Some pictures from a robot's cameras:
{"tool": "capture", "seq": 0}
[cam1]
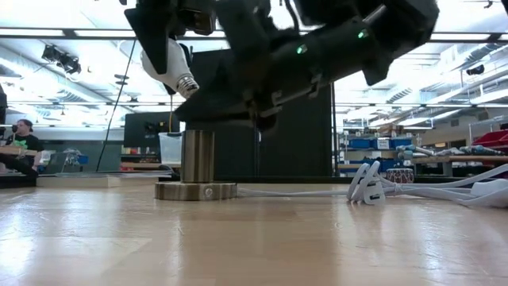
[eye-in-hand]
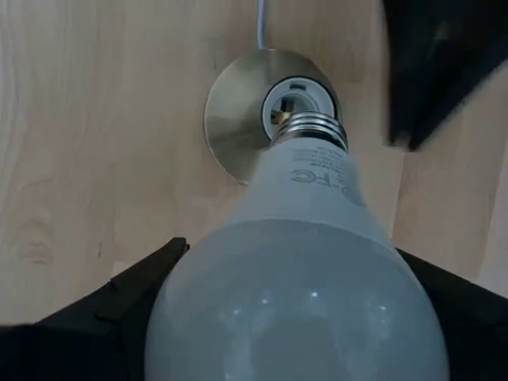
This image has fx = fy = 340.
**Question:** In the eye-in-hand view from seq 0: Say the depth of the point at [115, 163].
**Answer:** 23.0 centimeters

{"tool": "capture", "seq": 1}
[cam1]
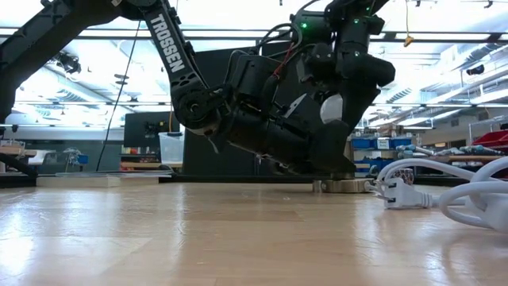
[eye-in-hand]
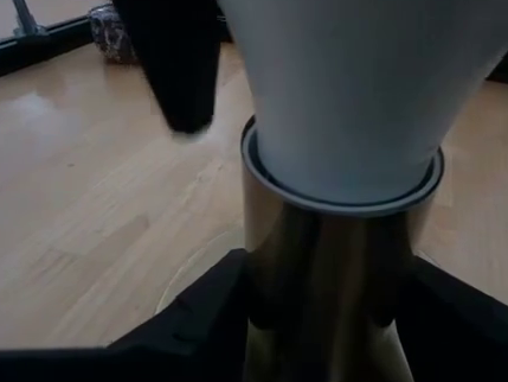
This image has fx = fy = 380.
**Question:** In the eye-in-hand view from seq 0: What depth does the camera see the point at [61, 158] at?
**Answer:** 22.4 centimeters

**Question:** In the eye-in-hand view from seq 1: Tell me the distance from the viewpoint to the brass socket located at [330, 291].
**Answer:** 7.4 centimeters

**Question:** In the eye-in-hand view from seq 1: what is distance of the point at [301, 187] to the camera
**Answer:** 6.5 centimeters

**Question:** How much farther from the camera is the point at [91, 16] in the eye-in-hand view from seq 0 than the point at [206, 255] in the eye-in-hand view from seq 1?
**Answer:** 7.9 centimeters

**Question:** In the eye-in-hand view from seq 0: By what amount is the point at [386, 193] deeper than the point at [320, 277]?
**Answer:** 20.4 centimeters

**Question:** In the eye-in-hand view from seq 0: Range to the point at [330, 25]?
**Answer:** 24.4 centimeters

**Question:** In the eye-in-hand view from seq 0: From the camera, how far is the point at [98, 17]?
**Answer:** 22.0 centimeters

